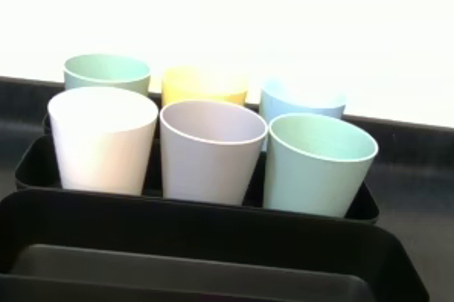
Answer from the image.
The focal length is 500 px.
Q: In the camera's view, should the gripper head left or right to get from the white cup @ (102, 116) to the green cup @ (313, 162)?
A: right
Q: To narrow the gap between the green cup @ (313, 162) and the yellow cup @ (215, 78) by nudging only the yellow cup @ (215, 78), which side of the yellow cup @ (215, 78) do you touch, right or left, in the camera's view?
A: left
